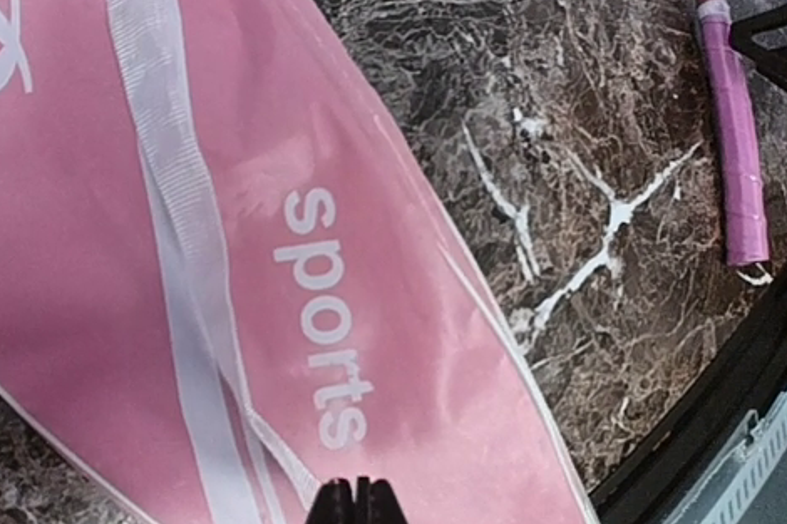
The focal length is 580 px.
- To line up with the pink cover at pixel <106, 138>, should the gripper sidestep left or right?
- left
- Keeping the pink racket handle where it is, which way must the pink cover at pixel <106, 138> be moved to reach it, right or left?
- right
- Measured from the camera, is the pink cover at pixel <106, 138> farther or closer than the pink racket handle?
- closer
